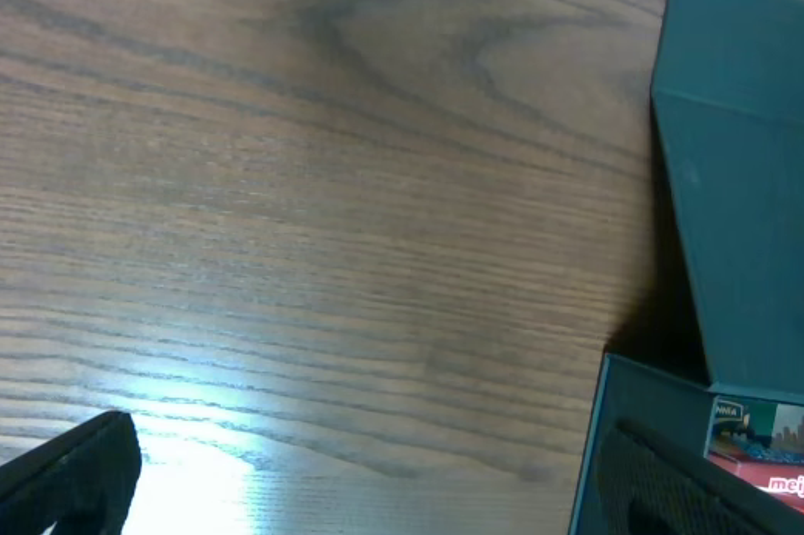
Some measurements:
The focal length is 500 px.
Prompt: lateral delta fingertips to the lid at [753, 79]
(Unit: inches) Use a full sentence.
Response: The sideways correction needed to align the end effector with the lid at [753, 79] is 9.8 inches to the right.

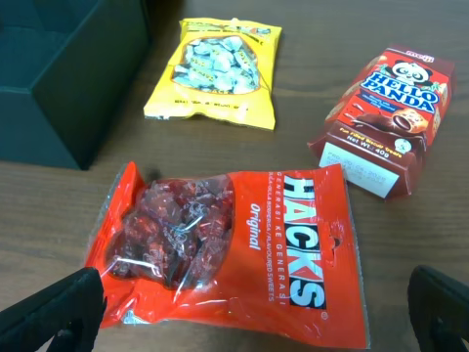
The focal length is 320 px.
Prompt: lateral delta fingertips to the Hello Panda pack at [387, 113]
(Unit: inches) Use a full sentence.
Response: The sideways correction needed to align the end effector with the Hello Panda pack at [387, 113] is 3.9 inches to the right.

